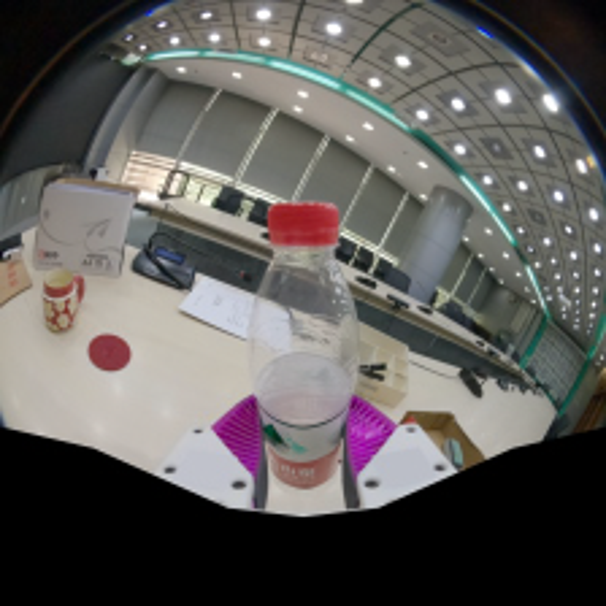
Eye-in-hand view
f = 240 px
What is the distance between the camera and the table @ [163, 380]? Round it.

13 inches, roughly.

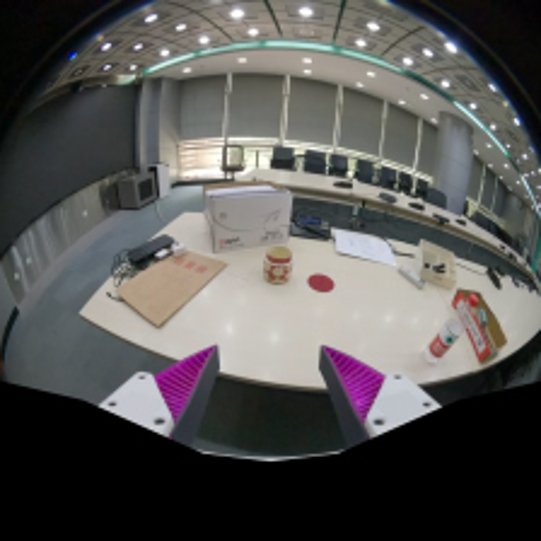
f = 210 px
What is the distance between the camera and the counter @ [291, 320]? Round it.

22 inches, roughly.

